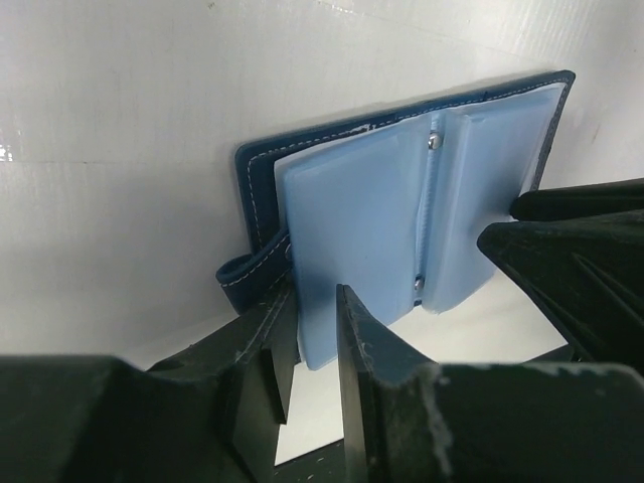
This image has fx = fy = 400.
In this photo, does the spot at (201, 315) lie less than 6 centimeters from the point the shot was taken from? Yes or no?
No
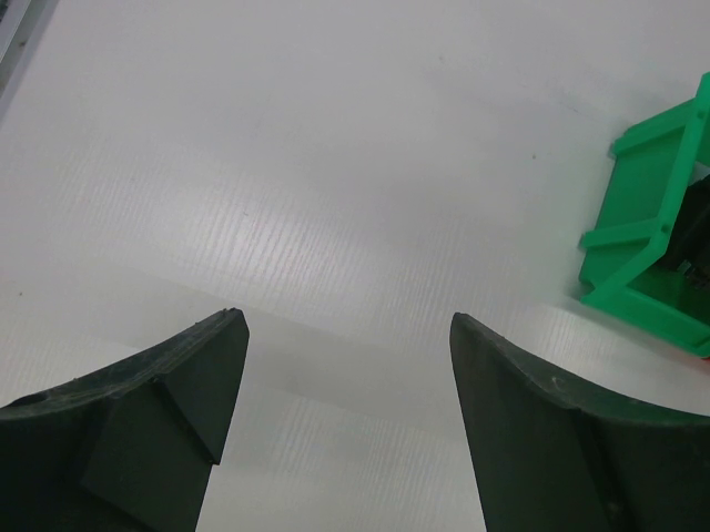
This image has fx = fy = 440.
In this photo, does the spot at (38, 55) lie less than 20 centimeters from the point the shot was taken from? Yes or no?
No
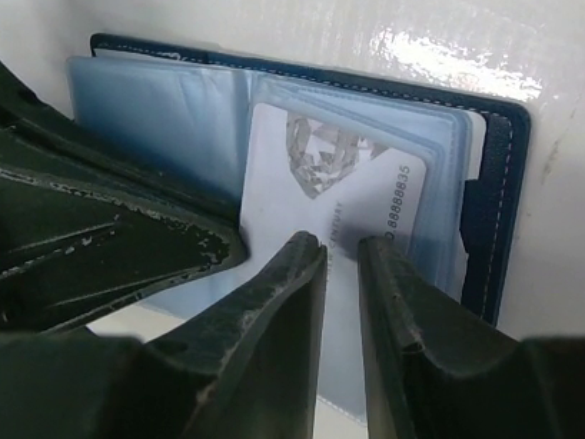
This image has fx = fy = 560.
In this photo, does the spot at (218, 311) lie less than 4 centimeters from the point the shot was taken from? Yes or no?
No
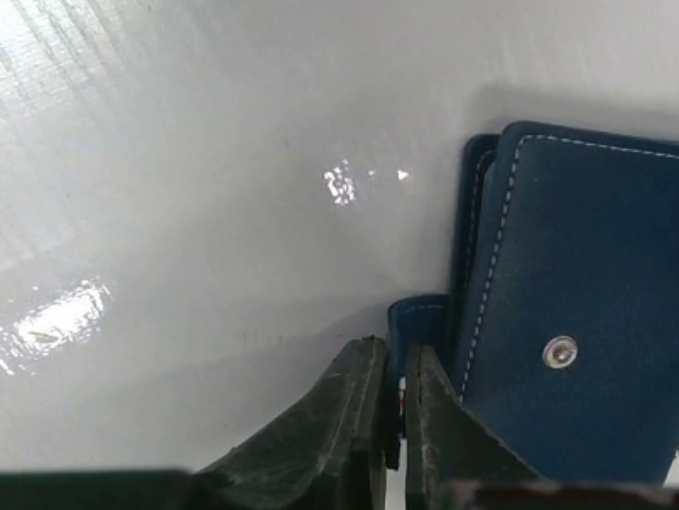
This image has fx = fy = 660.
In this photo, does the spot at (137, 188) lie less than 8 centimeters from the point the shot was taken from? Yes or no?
No
